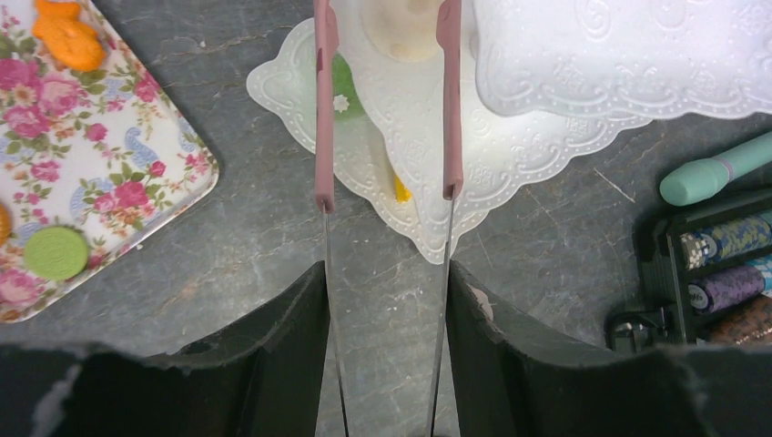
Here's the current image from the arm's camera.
Operator: teleop check: sideways distance from claw to the mint-green tube?
Robot: right 33.7 cm
Operator: By how much should the gripper move forward to bring its tips level with the mint-green tube?
Robot: 22.0 cm
Operator: depth from camera for the floral tray at (279, 82)
Robot: 34.7 cm
Operator: Straight-line distance, gripper fingertips to the rose-patterned rectangular tray at (108, 164)?
Robot: 30.5 cm
Operator: can u tell if the floral tray at (279, 82) is left or right of gripper
Robot: left
